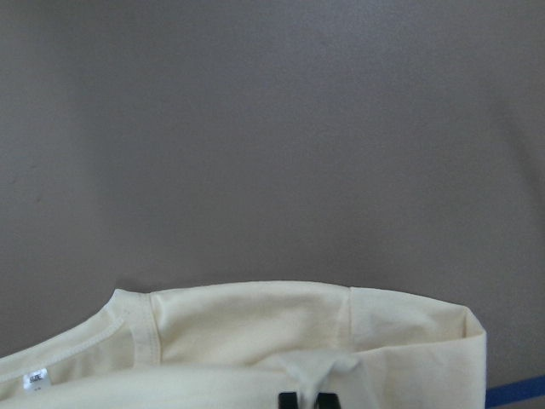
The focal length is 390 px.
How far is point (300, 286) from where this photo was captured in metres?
0.217

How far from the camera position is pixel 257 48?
22.2 centimetres

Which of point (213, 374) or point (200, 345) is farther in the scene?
point (200, 345)

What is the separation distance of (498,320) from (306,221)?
0.366ft

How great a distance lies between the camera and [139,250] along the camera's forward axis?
240 millimetres

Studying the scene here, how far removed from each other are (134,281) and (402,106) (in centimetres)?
18.6

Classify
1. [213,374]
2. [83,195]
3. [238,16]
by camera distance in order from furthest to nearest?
1. [83,195]
2. [238,16]
3. [213,374]

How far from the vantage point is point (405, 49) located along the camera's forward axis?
0.207 m

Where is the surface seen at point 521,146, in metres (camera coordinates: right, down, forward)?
(0.125, -0.029, 0.198)

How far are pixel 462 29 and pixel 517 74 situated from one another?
3.6 centimetres

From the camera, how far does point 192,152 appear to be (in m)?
0.232

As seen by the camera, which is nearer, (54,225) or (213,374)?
(213,374)

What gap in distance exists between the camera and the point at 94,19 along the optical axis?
0.786 feet

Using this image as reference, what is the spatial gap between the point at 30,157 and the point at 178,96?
107mm

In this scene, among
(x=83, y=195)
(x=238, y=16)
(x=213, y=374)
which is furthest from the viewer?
(x=83, y=195)

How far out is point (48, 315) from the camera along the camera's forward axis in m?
0.253

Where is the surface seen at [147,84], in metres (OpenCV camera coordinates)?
(-0.075, -0.071, 0.235)

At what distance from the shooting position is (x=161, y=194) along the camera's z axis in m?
0.236

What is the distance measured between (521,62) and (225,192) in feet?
0.552

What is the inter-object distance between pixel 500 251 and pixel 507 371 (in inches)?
2.47

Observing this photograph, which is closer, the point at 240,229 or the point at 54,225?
the point at 240,229

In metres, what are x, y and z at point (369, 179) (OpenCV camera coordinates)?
(0.052, -0.013, 0.213)

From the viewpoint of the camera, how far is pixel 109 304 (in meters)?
0.241
